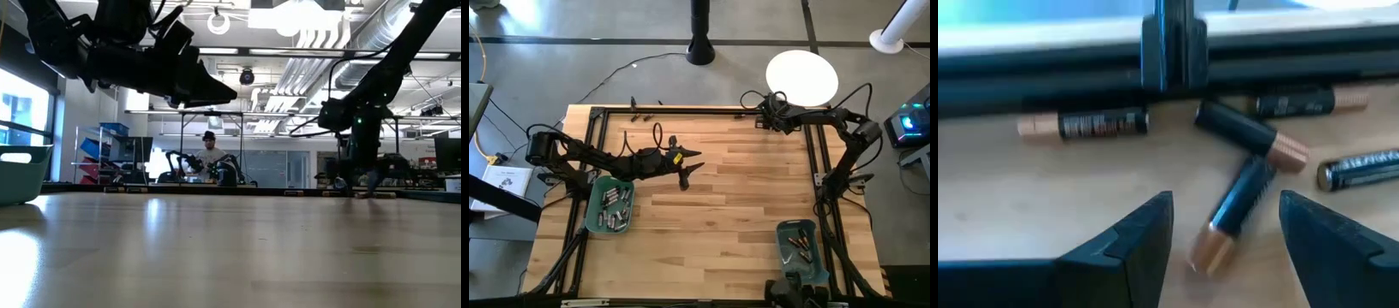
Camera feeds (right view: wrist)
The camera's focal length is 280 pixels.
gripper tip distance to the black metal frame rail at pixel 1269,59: 2in
